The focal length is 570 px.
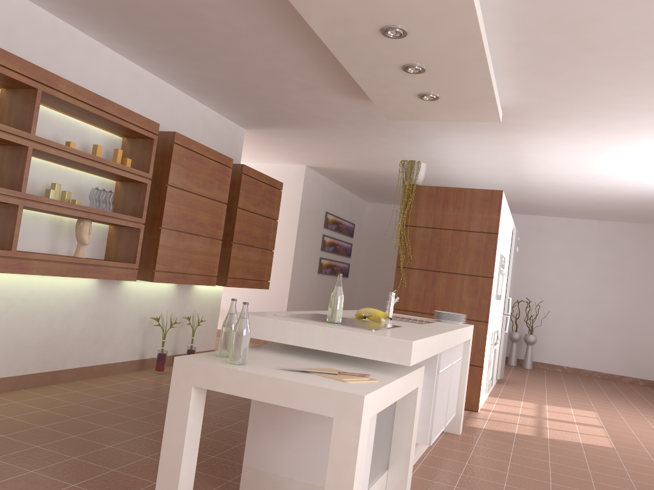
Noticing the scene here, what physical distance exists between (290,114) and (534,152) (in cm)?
242

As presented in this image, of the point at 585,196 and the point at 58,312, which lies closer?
the point at 58,312

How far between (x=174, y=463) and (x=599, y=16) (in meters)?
2.87

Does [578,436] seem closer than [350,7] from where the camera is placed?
No

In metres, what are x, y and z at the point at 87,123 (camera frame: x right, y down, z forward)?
(-1.70, -0.86, 4.02)

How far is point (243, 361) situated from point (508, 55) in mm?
2535

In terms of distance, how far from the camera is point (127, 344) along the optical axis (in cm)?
474

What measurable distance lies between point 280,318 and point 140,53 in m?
2.73

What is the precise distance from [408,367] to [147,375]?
9.58 ft

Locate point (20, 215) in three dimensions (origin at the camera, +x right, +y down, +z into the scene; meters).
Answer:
(-1.75, -0.17, 3.24)

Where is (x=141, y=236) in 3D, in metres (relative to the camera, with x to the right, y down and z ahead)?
(-1.38, -0.06, 4.22)

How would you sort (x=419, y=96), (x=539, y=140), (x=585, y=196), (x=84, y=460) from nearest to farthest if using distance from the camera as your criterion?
(x=84, y=460) → (x=419, y=96) → (x=539, y=140) → (x=585, y=196)

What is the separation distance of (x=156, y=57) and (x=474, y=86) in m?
2.37

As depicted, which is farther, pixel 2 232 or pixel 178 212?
pixel 178 212

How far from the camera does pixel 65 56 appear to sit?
3.87m

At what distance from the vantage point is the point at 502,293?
20.9ft

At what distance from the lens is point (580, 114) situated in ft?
14.2

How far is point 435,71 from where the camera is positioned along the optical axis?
11.5ft

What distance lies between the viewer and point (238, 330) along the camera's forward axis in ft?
6.84

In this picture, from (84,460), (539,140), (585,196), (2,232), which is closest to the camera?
(84,460)

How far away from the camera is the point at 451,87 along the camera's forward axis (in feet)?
12.2

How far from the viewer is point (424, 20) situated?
2.86 metres

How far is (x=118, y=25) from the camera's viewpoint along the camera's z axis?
12.4 ft
